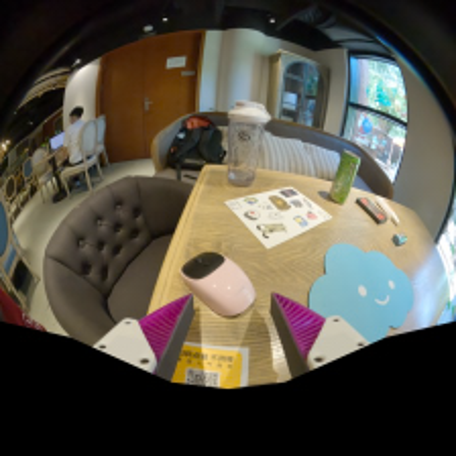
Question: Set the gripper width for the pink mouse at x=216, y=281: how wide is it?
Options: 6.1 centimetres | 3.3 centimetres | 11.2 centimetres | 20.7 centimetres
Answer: 6.1 centimetres

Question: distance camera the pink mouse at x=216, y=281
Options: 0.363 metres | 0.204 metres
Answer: 0.204 metres

